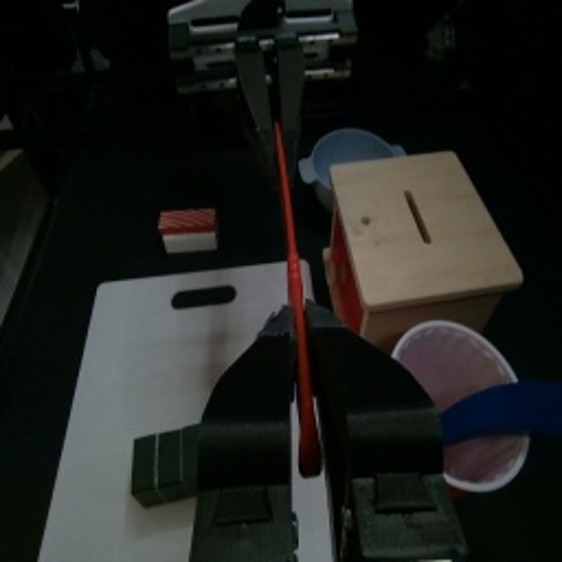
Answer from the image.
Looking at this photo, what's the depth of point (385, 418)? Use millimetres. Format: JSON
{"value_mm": 73}
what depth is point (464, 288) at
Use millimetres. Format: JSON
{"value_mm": 264}
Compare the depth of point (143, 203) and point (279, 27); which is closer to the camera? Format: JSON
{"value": "point (279, 27)"}
